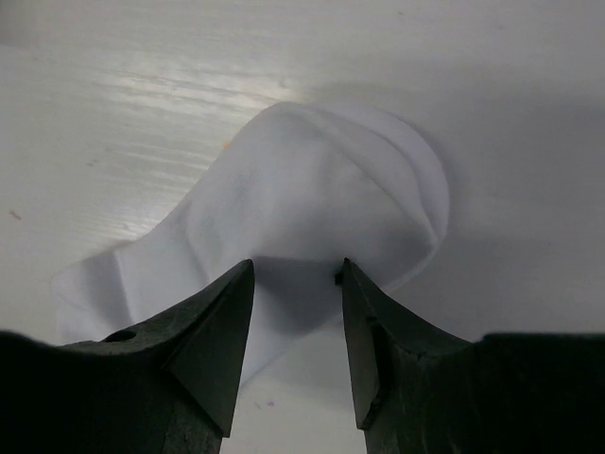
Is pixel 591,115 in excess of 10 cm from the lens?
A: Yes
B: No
A
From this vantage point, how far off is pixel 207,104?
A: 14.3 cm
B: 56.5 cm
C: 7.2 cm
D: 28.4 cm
A
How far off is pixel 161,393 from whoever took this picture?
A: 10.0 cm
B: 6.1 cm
B
